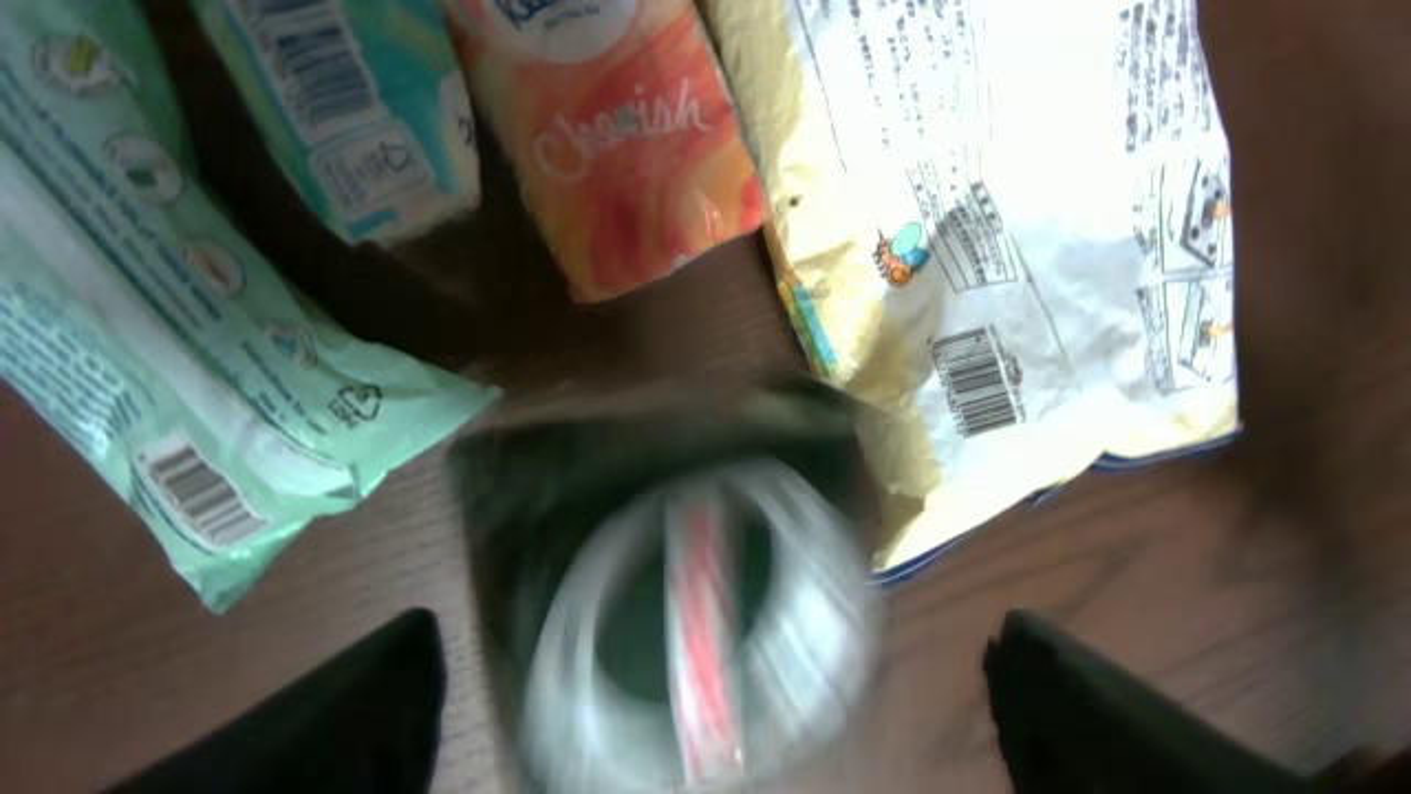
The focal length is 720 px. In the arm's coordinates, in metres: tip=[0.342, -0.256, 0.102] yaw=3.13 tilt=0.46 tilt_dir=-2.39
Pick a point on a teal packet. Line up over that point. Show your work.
Teal packet: pixel (340, 65)
Going straight down, the gripper lands at: (573, 464)
Offset right in the image ≈ -0.047 m
Offset up in the image ≈ 0.085 m
Image right, in the arm's axes = (cos(yaw), sin(yaw)) = (cos(3.13), sin(3.13)) = (-1.000, 0.012)
Image up, in the arm's axes = (-sin(yaw), cos(yaw)) = (-0.012, -1.000)
Move = offset right × image right + offset up × image up = -0.047 × (-1.000, 0.012) + 0.085 × (-0.012, -1.000) = (0.046, -0.086) m
Target = tip + move = (0.342, -0.256) + (0.046, -0.086) = (0.388, -0.342) m
Length of the move = √(0.046² + (-0.086)²) = 0.098 m
Already lined up (within 0.02 m)? 0.098 ≥ 0.02, so no
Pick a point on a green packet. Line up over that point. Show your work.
Green packet: pixel (243, 417)
Going straight down, the gripper lands at: (573, 464)
Offset right in the image ≈ -0.070 m
Offset up in the image ≈ 0.022 m
Image right, in the arm's axes = (cos(yaw), sin(yaw)) = (cos(3.13), sin(3.13)) = (-1.000, 0.012)
Image up, in the arm's axes = (-sin(yaw), cos(yaw)) = (-0.012, -1.000)
Move = offset right × image right + offset up × image up = -0.070 × (-1.000, 0.012) + 0.022 × (-0.012, -1.000) = (0.070, -0.023) m
Target = tip + move = (0.342, -0.256) + (0.070, -0.023) = (0.412, -0.279) m
Length of the move = √(0.070² + (-0.023)²) = 0.074 m
Already lined up (within 0.02 m)? 0.074 ≥ 0.02, so no
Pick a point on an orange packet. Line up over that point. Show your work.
Orange packet: pixel (589, 69)
Going straight down, the gripper lands at: (573, 464)
Offset right in the image ≈ -0.001 m
Offset up in the image ≈ 0.095 m
Image right, in the arm's axes = (cos(yaw), sin(yaw)) = (cos(3.13), sin(3.13)) = (-1.000, 0.012)
Image up, in the arm's axes = (-sin(yaw), cos(yaw)) = (-0.012, -1.000)
Move = offset right × image right + offset up × image up = -0.001 × (-1.000, 0.012) + 0.095 × (-0.012, -1.000) = (0.000, -0.095) m
Target = tip + move = (0.342, -0.256) + (0.000, -0.095) = (0.342, -0.351) m
Length of the move = √(0.000² + (-0.095)²) = 0.095 m
Already lined up (within 0.02 m)? 0.095 ≥ 0.02, so no
